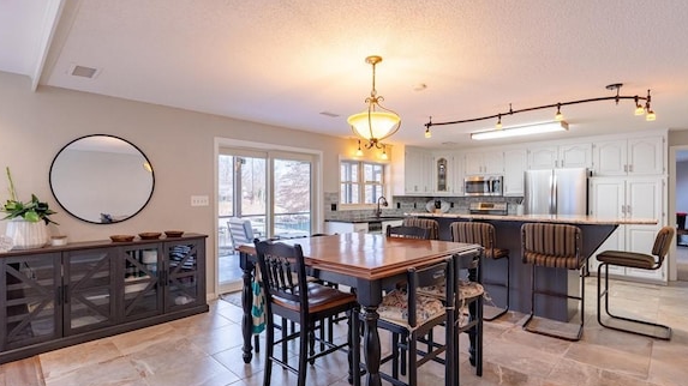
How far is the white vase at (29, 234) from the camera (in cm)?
284.4
